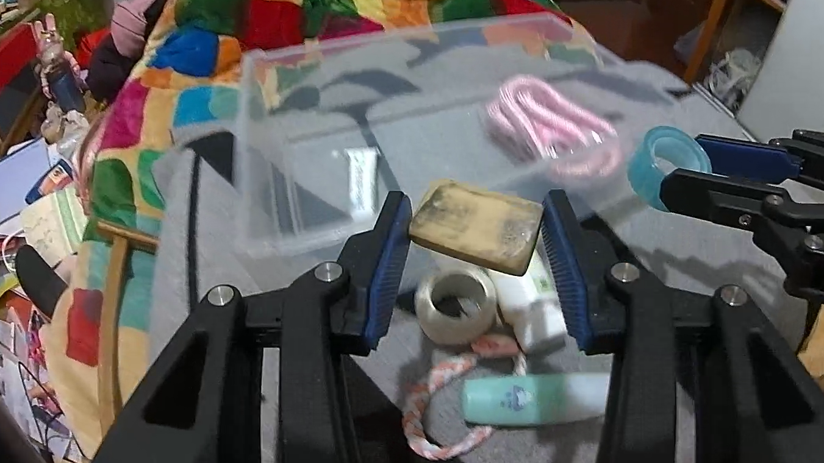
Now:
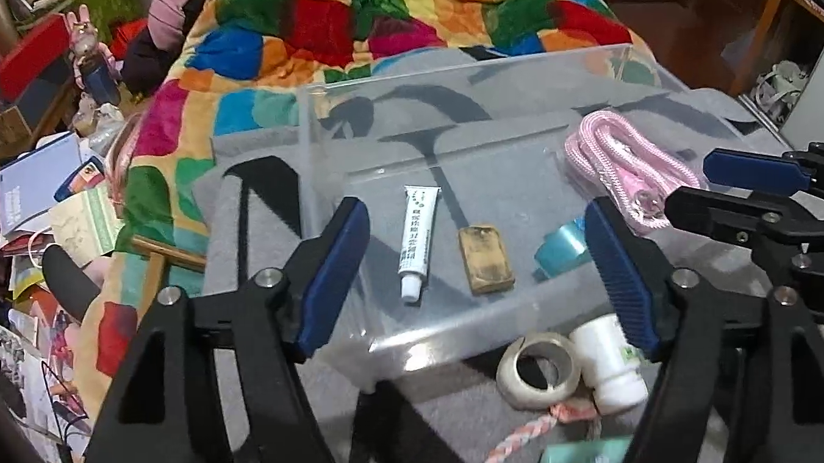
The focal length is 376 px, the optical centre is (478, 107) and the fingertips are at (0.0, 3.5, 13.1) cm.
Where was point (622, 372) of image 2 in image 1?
[538, 303]
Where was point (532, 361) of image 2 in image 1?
[454, 300]
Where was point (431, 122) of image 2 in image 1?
[367, 96]
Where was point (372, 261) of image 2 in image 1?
[303, 207]
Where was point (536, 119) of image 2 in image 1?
[465, 90]
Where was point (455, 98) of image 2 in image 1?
[394, 79]
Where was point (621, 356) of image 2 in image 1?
[536, 287]
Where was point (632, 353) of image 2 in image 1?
[546, 283]
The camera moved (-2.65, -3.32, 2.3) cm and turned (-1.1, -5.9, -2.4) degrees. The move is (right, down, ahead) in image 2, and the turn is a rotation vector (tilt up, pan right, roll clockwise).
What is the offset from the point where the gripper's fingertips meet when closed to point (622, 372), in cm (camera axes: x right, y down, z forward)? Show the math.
In image 1: (538, 303)
Lens distortion: too large to triangulate
Estimated depth ≈ 13.1 cm
Right of the camera ≈ 6.6 cm
Down from the camera ≈ 12.2 cm
From the fingertips = (right, down, depth) − fingertips = (6.6, 12.2, 13.1) − (0.0, 3.5, 13.1) = (6.6, 8.7, 0.0) cm
Between the fingers? no
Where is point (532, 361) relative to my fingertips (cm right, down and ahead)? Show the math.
In image 1: (454, 300)
Lens distortion: too large to triangulate
Estimated depth ≈ 16.0 cm
Right of the camera ≈ 2.8 cm
Down from the camera ≈ 13.2 cm
From the fingertips = (right, down, depth) − fingertips = (2.8, 13.2, 16.0) − (0.0, 3.5, 13.1) = (2.8, 9.7, 2.9) cm
Between the fingers? no
